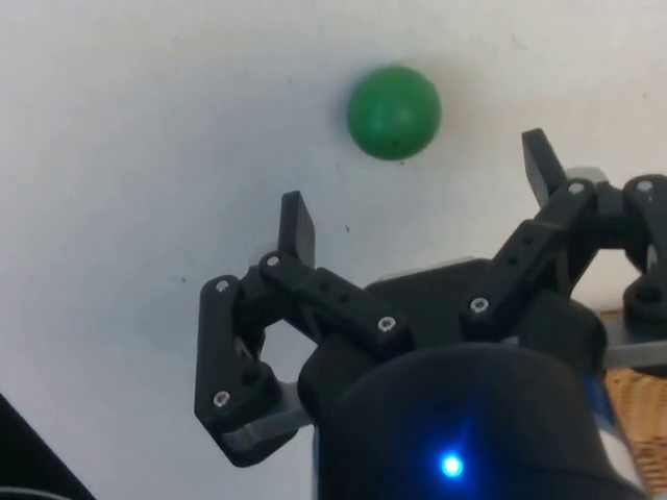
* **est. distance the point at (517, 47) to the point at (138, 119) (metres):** 0.191
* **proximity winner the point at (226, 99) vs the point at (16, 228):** point at (226, 99)
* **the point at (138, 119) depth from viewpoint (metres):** 0.330
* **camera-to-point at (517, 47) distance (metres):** 0.295
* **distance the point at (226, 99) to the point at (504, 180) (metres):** 0.153
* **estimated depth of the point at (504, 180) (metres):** 0.345
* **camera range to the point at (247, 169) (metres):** 0.347
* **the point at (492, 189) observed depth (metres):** 0.349
